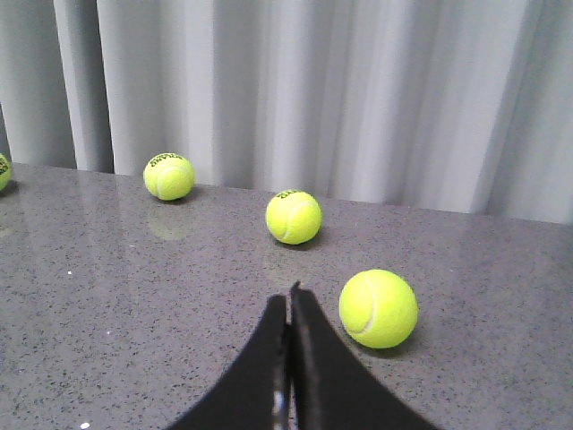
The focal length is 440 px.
- Between the surface at [222, 371] and the surface at [98, 220], which is nearer the lens?
- the surface at [222, 371]
- Now find how far the surface at [426, 116] is from the surface at [98, 220].
- 47.1 cm
- For the surface at [370, 158] and the surface at [323, 322], which is farther from the camera?
- the surface at [370, 158]
